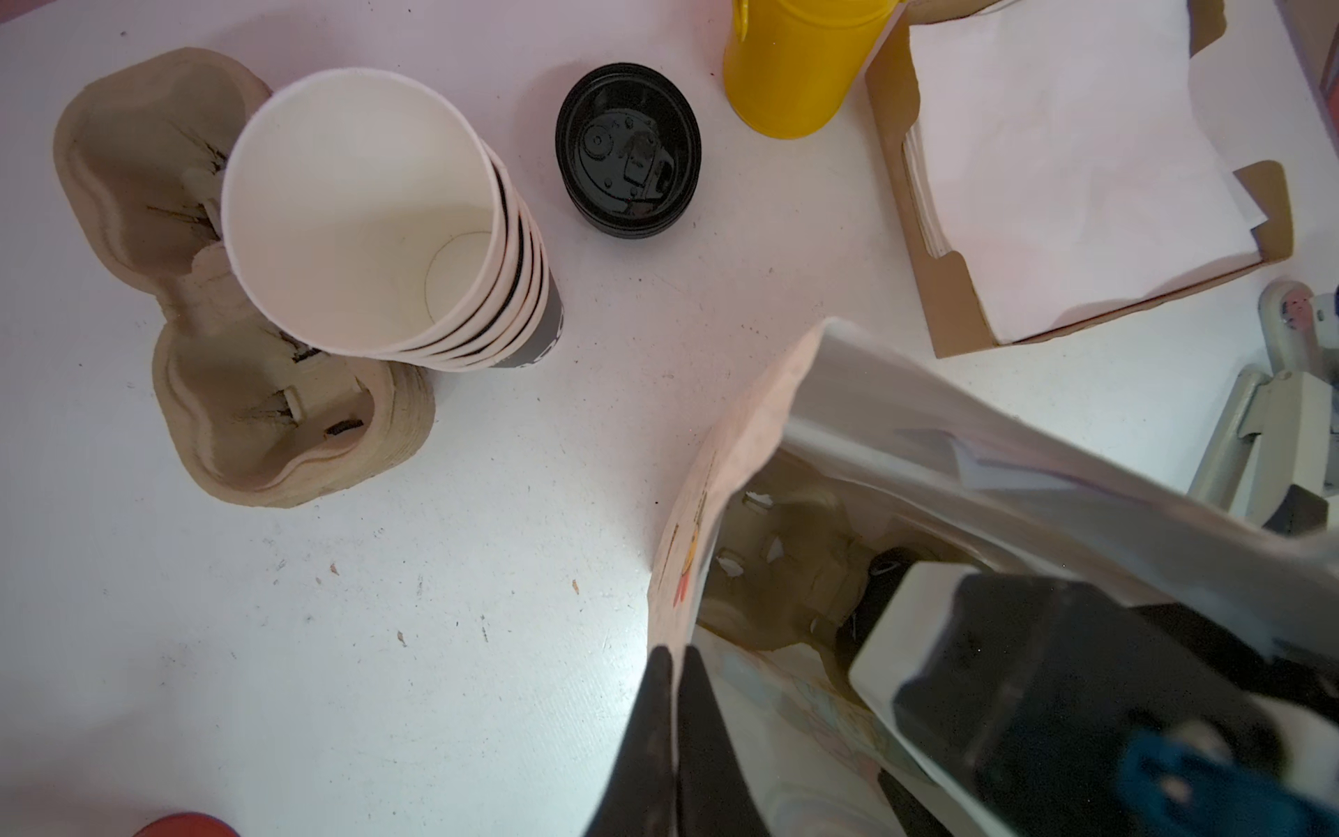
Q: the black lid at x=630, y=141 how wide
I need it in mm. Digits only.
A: 90
